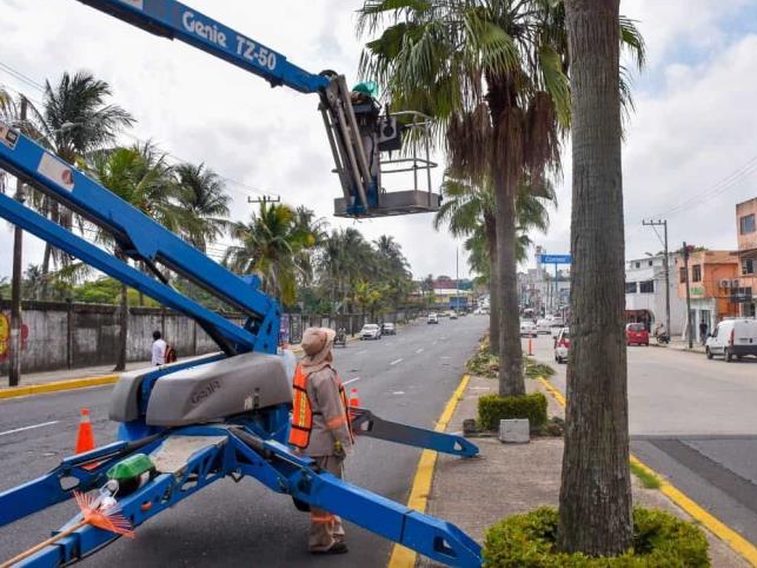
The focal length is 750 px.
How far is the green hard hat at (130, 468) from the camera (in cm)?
463.3
